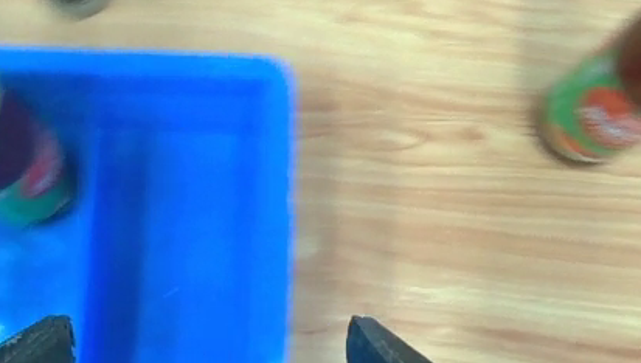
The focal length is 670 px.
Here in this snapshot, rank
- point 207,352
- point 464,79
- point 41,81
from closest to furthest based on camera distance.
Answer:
point 41,81 → point 207,352 → point 464,79

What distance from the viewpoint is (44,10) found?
1.253 ft

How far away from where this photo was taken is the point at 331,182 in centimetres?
37.8

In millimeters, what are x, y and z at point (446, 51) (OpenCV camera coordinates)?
(70, -73, 405)

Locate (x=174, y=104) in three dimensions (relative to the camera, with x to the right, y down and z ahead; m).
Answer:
(-0.073, -0.038, 0.330)

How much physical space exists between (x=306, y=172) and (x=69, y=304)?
149 millimetres

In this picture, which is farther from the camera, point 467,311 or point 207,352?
point 467,311

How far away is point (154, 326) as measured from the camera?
0.344 metres

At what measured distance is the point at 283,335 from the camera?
0.274m

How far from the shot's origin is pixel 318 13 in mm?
402

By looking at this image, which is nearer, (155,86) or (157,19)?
(155,86)

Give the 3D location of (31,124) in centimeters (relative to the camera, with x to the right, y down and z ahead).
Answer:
(-11.9, -2.4, 26.5)

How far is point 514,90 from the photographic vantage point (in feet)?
1.327

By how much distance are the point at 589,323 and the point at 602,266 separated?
1.30 inches

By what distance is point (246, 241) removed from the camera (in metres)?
0.360

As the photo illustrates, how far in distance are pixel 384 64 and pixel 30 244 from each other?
0.223 m

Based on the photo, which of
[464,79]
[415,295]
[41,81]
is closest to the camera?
[41,81]

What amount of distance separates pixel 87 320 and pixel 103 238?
0.159ft

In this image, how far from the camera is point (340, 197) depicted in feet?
1.235

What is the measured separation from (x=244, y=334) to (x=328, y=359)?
1.85 inches

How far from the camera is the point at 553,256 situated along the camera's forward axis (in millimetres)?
383

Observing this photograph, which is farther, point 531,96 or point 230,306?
point 531,96

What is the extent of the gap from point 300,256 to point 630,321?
183mm
